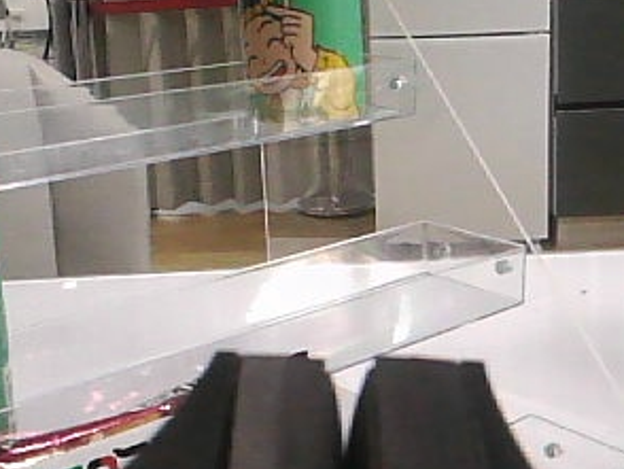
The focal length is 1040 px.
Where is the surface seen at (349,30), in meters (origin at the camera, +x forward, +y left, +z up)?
(0.539, -0.019, 0.106)

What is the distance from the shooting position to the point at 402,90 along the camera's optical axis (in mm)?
579

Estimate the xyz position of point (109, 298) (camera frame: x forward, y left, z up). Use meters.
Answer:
(0.902, 0.173, -0.054)

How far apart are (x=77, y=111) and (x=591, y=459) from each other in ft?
1.110

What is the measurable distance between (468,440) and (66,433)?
28.6 cm

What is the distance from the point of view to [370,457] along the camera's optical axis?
94 millimetres

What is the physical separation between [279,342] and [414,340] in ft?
0.294

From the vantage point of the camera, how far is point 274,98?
514 millimetres

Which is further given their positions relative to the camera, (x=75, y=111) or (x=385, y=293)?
(x=385, y=293)

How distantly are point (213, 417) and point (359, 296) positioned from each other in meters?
0.377

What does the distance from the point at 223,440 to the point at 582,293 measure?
78.1cm

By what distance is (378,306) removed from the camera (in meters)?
0.482

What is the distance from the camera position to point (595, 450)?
0.592 m

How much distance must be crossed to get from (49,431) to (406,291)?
0.188 m

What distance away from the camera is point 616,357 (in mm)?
718

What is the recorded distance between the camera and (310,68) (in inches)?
20.99

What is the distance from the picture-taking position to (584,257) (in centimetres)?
93.1

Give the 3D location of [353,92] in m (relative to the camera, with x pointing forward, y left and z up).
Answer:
(0.543, -0.022, 0.075)

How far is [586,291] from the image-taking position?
2.779ft
